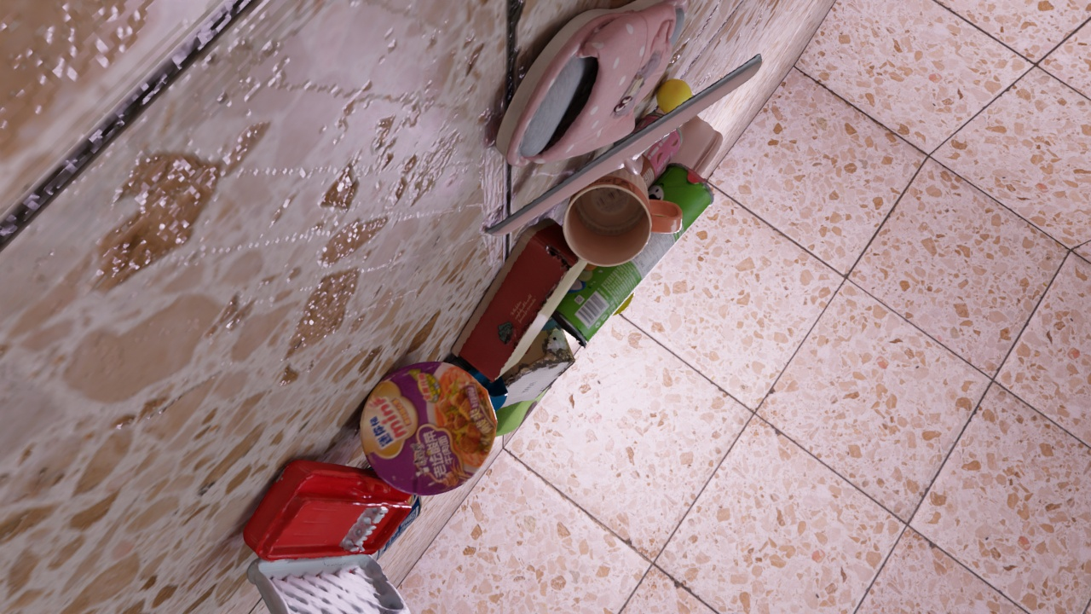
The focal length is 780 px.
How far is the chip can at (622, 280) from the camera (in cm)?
90.6
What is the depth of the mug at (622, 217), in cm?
78.7
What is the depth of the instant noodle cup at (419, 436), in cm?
69.2
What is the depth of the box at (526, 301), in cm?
82.2
